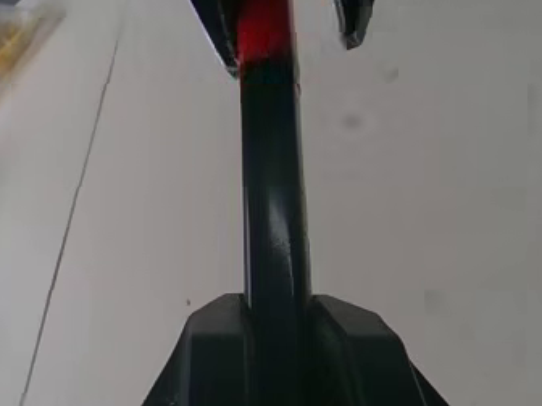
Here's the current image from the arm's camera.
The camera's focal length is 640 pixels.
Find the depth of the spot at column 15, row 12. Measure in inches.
Depth: 25 inches.
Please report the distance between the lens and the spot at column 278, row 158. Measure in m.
Close to 0.10 metres.
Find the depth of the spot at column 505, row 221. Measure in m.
The camera is 0.18 metres from the spot at column 505, row 221.
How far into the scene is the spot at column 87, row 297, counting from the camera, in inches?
Somewhere near 12 inches.
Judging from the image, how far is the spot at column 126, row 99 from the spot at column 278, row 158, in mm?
roughly 305 millimetres
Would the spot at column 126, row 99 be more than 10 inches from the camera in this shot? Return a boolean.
true
